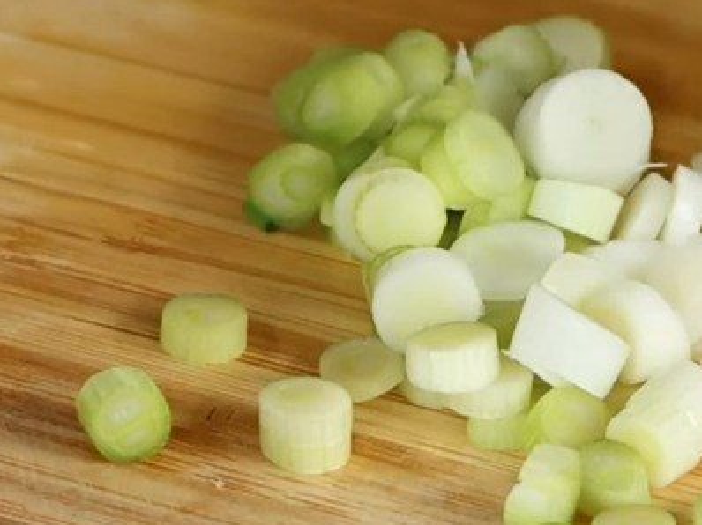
the white scallion slice at column 588, row 129 width (real)	1.6 cm
